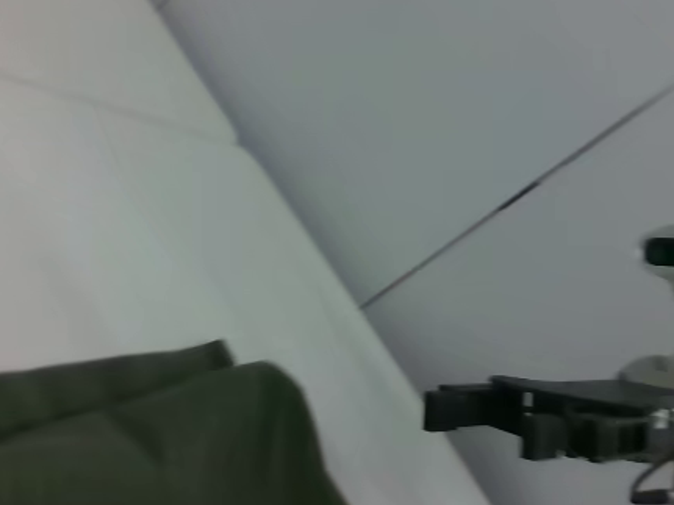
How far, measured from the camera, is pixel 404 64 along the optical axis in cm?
92.8

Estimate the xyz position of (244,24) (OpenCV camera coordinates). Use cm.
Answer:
(-9.5, -23.5, 97.8)

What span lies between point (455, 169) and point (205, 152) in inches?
9.55

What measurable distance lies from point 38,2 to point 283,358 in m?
0.330

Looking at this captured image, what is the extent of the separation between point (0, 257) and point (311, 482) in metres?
0.215

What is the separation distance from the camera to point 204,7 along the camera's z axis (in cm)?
99.2

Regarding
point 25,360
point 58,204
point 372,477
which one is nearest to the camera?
point 25,360

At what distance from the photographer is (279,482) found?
0.522 metres

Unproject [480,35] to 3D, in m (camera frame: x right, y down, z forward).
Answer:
(0.134, -0.204, 0.905)

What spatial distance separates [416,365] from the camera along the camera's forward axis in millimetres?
928

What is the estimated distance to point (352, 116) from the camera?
94.4 cm

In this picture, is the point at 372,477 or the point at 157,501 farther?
the point at 372,477

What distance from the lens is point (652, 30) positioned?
2.816 feet

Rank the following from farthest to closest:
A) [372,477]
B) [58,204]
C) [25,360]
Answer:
[372,477]
[58,204]
[25,360]

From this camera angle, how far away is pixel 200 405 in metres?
0.497

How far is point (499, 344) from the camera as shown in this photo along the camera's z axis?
2.968 feet

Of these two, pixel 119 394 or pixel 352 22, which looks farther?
pixel 352 22

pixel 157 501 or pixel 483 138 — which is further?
pixel 483 138

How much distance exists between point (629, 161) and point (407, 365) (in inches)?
10.88

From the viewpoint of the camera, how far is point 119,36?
836 millimetres

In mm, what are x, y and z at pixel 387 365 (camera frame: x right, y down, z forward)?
(46, 104, 882)

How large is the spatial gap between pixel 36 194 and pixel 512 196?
49.7 cm

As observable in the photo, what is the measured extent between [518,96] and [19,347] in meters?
0.593
